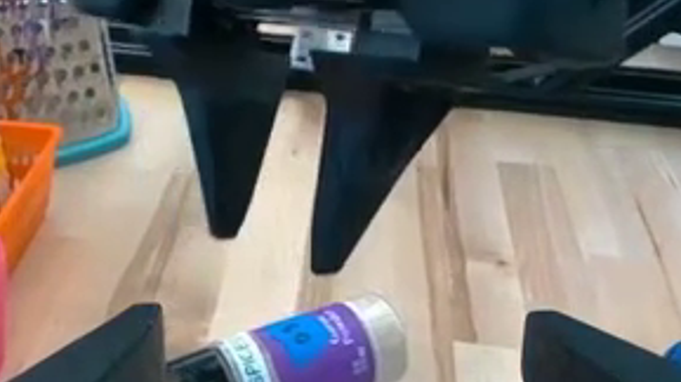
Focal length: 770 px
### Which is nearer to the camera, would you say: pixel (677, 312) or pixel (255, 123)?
pixel (255, 123)

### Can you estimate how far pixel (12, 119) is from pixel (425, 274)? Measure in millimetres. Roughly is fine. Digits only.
294

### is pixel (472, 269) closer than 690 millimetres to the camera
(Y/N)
Y

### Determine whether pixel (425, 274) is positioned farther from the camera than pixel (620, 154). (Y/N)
N

